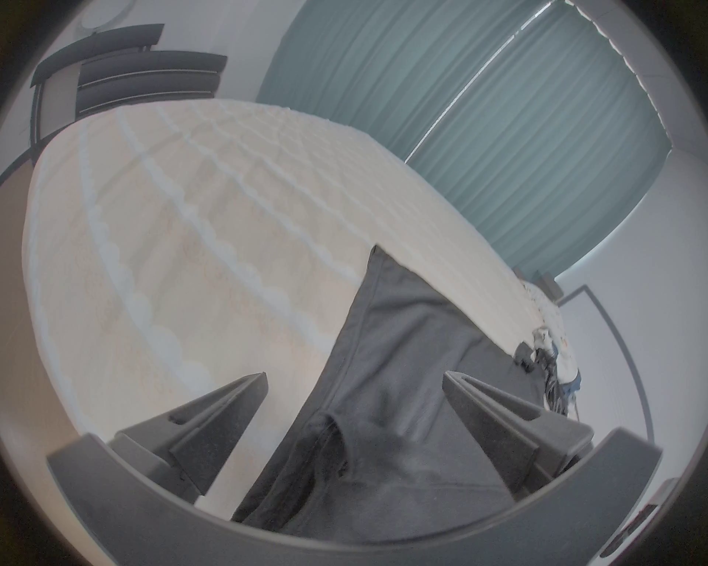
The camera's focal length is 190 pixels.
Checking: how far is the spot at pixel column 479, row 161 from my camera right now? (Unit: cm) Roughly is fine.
111
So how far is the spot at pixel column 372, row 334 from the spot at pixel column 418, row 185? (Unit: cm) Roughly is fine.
82
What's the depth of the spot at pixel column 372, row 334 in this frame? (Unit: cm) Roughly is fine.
17
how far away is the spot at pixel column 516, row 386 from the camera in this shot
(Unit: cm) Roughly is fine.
27
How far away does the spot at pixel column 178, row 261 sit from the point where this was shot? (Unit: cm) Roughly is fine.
11
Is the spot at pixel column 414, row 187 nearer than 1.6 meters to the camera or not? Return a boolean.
true
